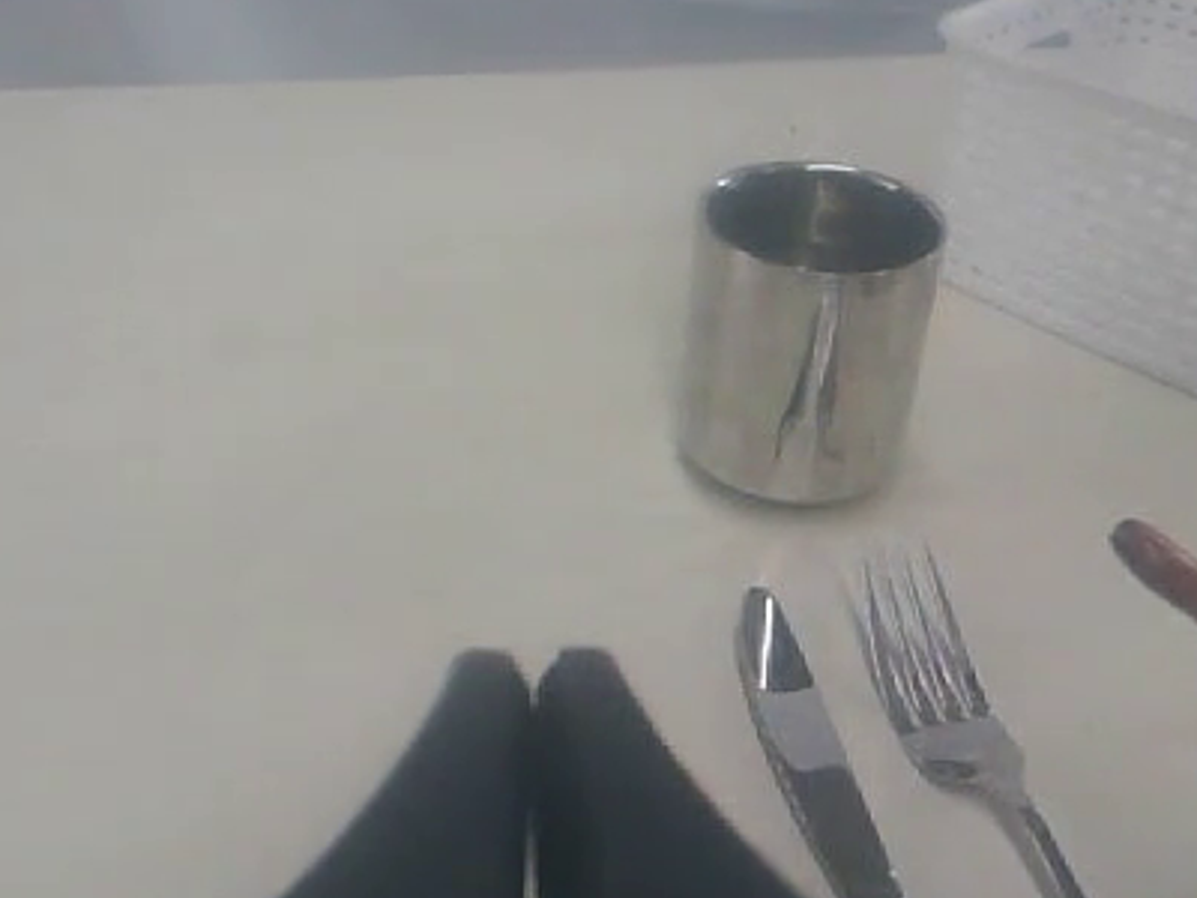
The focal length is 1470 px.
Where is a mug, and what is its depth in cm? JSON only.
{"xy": [803, 327], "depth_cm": 39.5}
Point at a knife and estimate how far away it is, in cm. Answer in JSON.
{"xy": [818, 773], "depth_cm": 34.2}
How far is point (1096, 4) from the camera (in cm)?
56.8
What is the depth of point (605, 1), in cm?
85.6
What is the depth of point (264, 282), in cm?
54.0
